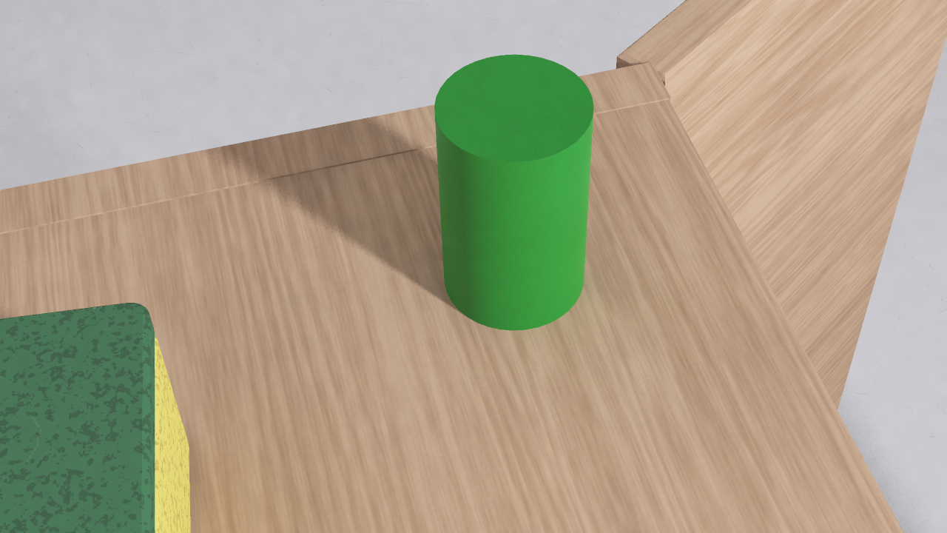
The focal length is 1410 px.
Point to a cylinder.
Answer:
[513, 189]

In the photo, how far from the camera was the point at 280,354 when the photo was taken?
275 mm

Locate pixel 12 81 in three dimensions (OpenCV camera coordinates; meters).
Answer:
(-0.712, -0.285, 2.182)

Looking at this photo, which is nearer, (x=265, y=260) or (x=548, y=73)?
(x=548, y=73)

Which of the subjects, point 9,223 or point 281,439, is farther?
point 9,223

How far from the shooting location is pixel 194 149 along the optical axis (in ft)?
6.80

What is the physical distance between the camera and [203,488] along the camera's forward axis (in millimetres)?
255

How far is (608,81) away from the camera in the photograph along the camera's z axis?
324 millimetres

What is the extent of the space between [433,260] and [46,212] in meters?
0.08

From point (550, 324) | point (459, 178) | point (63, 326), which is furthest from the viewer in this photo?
point (550, 324)

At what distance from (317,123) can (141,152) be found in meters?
0.26

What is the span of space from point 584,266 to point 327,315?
0.05m

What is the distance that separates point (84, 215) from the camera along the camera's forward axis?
0.30 m

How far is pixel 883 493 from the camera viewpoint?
1.66 metres

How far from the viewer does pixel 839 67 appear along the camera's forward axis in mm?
415

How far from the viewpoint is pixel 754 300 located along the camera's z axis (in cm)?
28.1

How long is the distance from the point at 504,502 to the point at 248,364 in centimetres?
5.8

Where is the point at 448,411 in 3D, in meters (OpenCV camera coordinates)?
(-0.005, 0.027, 0.265)
